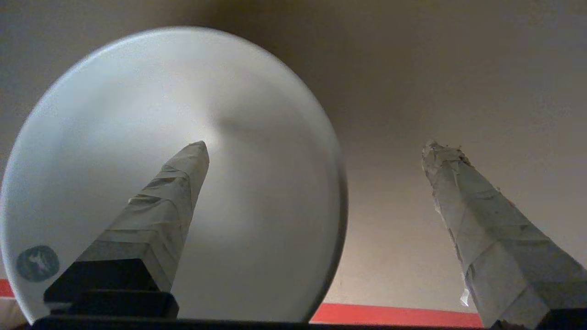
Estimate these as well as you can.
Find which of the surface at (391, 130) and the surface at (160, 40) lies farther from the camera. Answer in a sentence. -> The surface at (391, 130) lies farther out.
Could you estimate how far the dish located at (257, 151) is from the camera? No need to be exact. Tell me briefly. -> 143 mm from the camera.
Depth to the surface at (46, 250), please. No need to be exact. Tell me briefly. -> Maybe 108 mm.
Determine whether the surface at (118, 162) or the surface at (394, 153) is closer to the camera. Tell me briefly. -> Should be the surface at (118, 162).
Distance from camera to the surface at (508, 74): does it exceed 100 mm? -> yes
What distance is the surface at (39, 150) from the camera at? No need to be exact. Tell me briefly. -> 111 mm.
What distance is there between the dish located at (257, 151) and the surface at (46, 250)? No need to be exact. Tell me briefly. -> Roughly 90 mm in a straight line.
